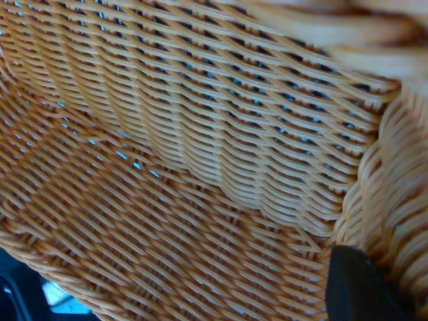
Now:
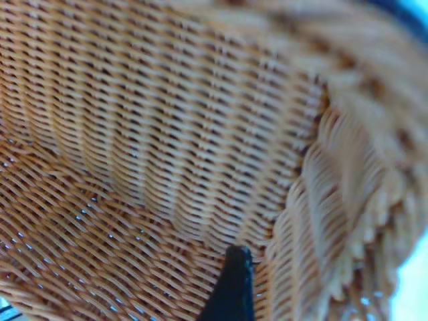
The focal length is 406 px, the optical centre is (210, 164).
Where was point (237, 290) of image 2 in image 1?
on the gripper
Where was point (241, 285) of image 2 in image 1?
on the gripper
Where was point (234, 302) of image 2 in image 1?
on the gripper
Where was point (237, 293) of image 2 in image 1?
on the gripper
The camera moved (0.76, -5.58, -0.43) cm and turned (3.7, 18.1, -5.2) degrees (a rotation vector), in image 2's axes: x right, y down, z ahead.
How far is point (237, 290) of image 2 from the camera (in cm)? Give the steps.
In image 1: it moves with the camera, so can't triangulate
Depth ≈ 9.8 cm
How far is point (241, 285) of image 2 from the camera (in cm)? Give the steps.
In image 1: it moves with the camera, so can't triangulate
Depth ≈ 10.1 cm
